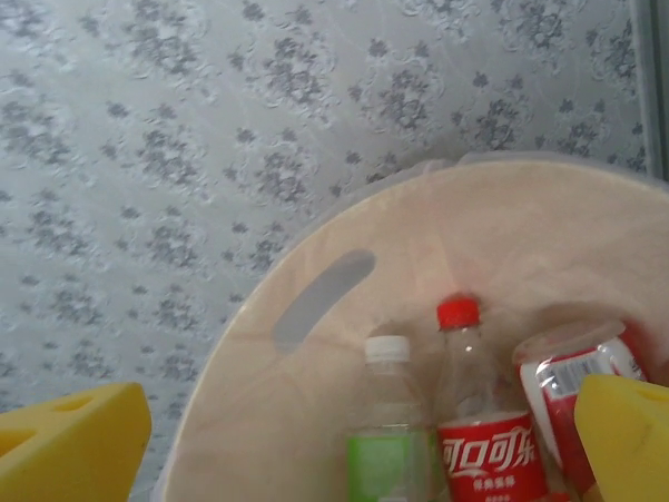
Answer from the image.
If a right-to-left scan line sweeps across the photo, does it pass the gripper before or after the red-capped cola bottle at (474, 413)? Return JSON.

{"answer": "after"}

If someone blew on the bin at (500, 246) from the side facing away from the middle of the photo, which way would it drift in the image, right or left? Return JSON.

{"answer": "left"}

